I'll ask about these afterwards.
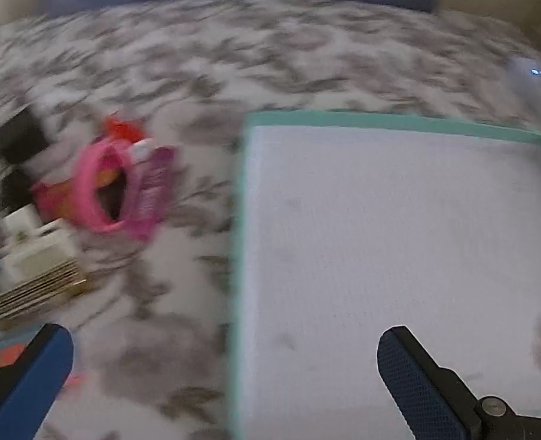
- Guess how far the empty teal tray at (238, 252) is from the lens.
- I'd say 214 millimetres.
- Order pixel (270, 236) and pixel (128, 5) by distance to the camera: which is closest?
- Pixel (270, 236) is closer to the camera.
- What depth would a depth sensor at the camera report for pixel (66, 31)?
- 409 millimetres.
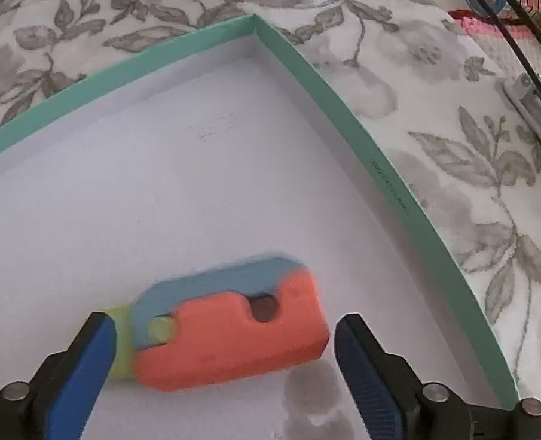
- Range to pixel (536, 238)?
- Roughly 170 millimetres.
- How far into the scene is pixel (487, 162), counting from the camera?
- I'd estimate 185 millimetres.
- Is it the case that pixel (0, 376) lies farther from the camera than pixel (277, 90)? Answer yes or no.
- no
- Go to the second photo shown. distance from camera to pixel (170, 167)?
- 170 millimetres or so.
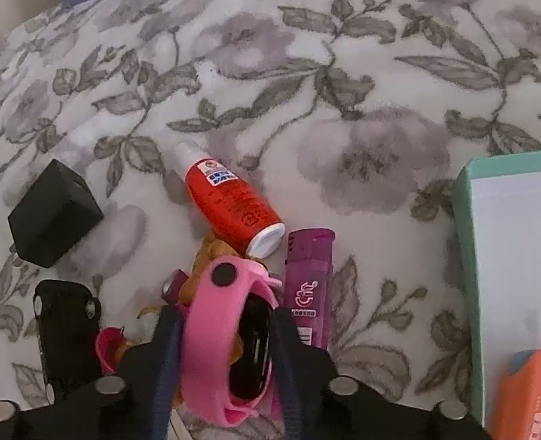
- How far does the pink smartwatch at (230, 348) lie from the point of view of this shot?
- That's 105 millimetres.
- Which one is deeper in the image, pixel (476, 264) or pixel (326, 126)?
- Pixel (326, 126) is deeper.
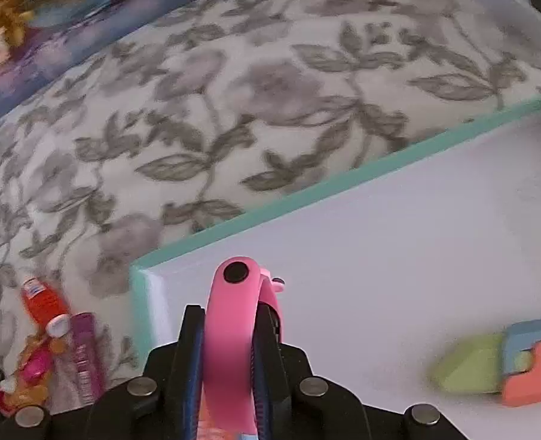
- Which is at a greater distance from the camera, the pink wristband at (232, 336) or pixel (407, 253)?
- Pixel (407, 253) lies farther out.
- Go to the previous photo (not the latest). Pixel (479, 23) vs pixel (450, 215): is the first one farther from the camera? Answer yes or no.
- yes
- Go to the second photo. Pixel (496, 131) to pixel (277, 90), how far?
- roughly 139 millimetres
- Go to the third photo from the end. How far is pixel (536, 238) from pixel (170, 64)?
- Looks like 223 millimetres.
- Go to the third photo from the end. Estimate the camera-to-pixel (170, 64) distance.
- Maybe 174 millimetres.
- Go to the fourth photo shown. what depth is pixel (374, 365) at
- Pixel (374, 365) sits about 177 millimetres away.
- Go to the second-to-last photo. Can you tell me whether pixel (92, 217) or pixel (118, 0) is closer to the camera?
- Pixel (92, 217), by the look of it.
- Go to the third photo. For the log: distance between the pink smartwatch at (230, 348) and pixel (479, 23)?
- They're about 243 millimetres apart.
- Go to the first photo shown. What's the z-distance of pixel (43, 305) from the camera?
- About 204 millimetres from the camera.
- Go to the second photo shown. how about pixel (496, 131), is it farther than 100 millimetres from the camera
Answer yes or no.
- yes
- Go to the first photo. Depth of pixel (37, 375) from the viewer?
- It's roughly 75 millimetres from the lens.
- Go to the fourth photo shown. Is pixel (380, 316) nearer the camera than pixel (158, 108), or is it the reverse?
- It looks like pixel (380, 316) is nearer.
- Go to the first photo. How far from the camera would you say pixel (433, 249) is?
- Somewhere near 242 millimetres.
